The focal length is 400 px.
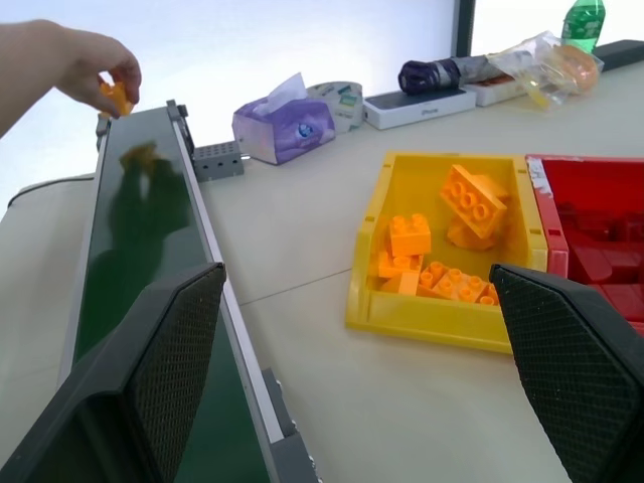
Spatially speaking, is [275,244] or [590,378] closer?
[590,378]

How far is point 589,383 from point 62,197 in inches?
24.62

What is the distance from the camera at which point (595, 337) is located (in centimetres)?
6.5

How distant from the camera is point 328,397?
25.3 centimetres

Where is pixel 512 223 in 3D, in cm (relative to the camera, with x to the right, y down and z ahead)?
(14.6, -1.5, 30.2)

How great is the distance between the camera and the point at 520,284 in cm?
9.1

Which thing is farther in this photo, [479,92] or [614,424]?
[479,92]

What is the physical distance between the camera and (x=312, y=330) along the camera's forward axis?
0.995ft

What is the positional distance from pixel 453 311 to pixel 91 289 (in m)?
0.233

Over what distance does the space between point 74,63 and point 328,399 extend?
0.397 m

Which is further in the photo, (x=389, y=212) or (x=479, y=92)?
(x=479, y=92)

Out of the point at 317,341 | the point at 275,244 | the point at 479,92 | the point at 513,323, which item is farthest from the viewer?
the point at 479,92

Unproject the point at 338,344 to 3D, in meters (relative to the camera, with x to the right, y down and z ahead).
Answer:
(0.012, 0.074, 0.289)

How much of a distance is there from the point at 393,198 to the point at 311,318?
13.2cm

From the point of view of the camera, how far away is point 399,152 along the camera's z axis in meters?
0.367

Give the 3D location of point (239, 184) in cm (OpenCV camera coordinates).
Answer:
(-10.9, -7.8, 53.1)

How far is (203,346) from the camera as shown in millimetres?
87

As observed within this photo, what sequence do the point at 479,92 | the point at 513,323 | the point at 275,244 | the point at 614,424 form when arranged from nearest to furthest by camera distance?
1. the point at 614,424
2. the point at 513,323
3. the point at 275,244
4. the point at 479,92

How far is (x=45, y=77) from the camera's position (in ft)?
1.148

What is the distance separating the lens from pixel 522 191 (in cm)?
29.1

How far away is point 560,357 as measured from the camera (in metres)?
0.074

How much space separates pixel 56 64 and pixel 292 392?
0.359 m

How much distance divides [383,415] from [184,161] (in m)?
0.325
